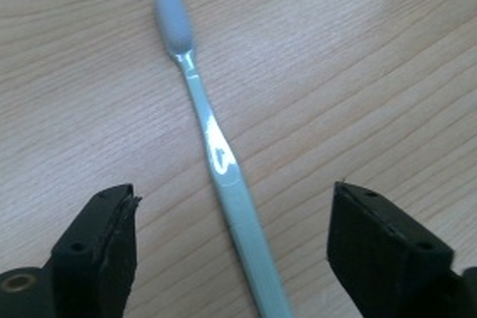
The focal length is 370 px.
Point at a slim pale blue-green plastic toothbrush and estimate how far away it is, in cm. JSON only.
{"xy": [235, 197], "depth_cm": 15.5}
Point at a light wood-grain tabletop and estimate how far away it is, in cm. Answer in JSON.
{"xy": [4, 88], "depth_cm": 15.6}
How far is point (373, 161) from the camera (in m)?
0.164
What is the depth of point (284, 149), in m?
0.163
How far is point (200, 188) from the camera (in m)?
0.160
